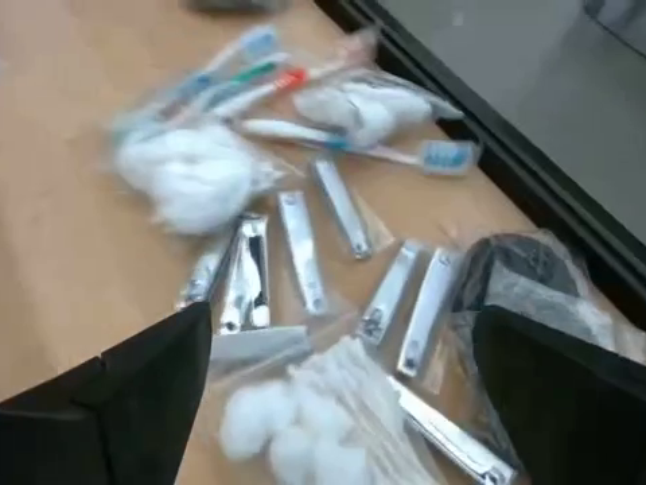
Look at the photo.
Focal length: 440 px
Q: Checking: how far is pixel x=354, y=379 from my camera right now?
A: Its depth is about 21.6 cm.
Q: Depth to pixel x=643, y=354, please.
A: About 25.6 cm from the camera.
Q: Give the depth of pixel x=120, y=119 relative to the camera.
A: It's 29.2 cm away.
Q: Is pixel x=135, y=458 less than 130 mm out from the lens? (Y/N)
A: Y.
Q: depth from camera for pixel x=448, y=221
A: Pixel x=448, y=221 sits about 29.1 cm away.
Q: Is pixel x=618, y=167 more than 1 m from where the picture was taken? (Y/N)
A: Y.
